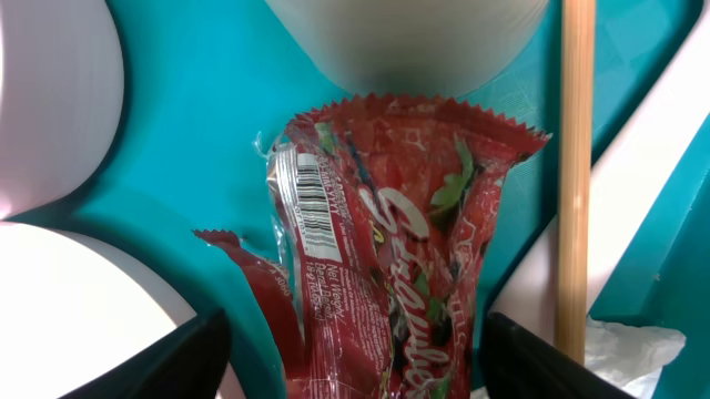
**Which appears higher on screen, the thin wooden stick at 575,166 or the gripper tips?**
the thin wooden stick at 575,166

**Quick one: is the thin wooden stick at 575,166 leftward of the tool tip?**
no

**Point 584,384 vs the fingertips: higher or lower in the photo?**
lower

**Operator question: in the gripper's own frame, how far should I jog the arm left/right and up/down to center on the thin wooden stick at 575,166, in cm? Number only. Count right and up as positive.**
(5.5, 4.0)

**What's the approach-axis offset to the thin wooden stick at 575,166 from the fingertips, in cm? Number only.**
1.3

